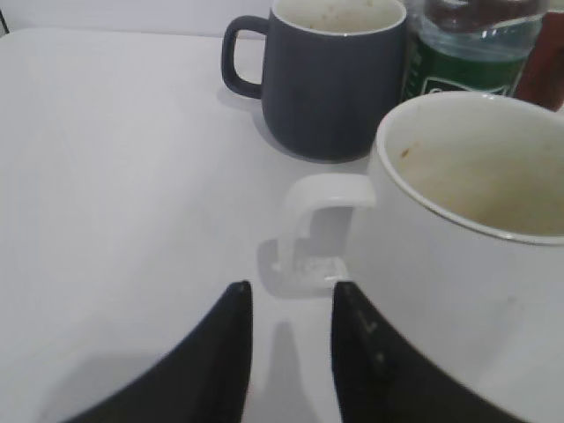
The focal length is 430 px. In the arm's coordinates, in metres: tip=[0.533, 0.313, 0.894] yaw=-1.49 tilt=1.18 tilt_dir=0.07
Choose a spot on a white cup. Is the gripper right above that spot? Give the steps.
White cup: pixel (467, 255)
Going straight down, the gripper lands at: (283, 408)
Gap right in the image ≈ 0.051 m
Gap up in the image ≈ 0.016 m
Image right, in the arm's axes = (cos(yaw), sin(yaw)) = (cos(-1.49), sin(-1.49)) = (0.081, -0.997)
Image up, in the arm's axes = (-sin(yaw), cos(yaw)) = (0.997, 0.081)
Move = gap right × image right + gap up × image up = 0.051 × (0.081, -0.997) + 0.016 × (0.997, 0.081) = (0.020, -0.050) m
New position = tip + move = (0.533, 0.313) + (0.020, -0.050) = (0.553, 0.263) m
Length of the move = √(0.020² + (-0.050)²) = 0.054 m
Lined up (within 0.02 m)? 0.054 ≥ 0.02, so no
